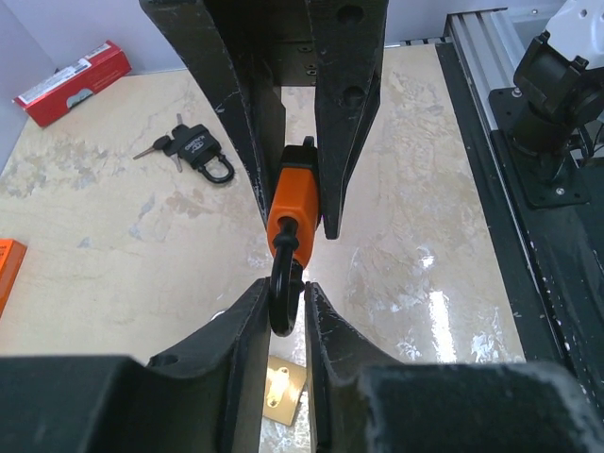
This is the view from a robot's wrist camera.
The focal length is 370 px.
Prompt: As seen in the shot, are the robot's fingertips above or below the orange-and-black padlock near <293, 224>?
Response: Below.

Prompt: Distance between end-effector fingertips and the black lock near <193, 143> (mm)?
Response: Approximately 430 mm.

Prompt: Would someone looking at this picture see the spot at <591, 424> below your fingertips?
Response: Yes.

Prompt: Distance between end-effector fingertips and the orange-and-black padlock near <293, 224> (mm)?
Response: Approximately 27 mm.

